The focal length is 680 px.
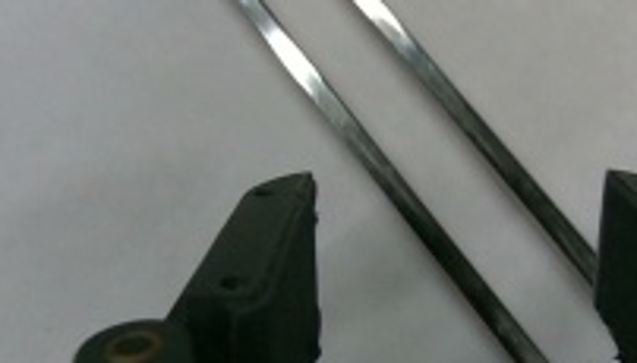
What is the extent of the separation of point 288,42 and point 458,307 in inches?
2.50

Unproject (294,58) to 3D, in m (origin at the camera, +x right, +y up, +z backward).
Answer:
(-0.004, 0.025, -0.140)

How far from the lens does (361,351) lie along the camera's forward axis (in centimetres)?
13.6

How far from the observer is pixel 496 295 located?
0.134 meters

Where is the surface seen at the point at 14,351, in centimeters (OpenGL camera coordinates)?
(-5.8, -3.3, -14.0)

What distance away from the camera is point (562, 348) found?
13.3cm

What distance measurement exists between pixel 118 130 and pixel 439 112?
0.211ft

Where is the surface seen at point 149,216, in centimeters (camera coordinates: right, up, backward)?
(-3.3, -0.7, -14.0)

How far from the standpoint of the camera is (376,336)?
13.6cm

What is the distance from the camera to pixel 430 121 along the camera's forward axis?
0.137 m

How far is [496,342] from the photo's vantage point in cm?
13.4

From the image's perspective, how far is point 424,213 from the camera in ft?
0.446

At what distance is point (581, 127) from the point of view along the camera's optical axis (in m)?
0.135

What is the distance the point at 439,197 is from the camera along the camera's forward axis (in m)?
0.136

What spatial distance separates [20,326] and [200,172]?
4.6 cm

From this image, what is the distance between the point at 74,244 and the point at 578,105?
10.5 cm

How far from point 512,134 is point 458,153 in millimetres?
12
